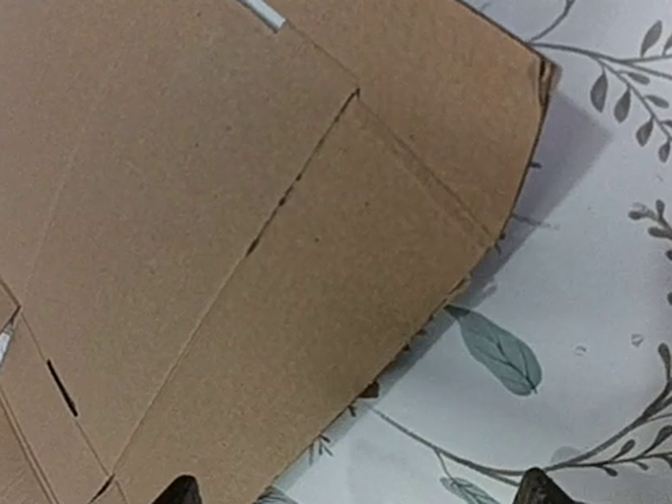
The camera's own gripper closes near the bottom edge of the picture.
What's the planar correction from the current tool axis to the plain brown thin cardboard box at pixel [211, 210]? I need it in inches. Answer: 1.6 inches left and 0.9 inches up.
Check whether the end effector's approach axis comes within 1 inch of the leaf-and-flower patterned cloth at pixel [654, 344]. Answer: No.
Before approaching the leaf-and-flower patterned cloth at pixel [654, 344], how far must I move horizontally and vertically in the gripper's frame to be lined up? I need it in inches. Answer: 2.3 inches right and 1.0 inches up.
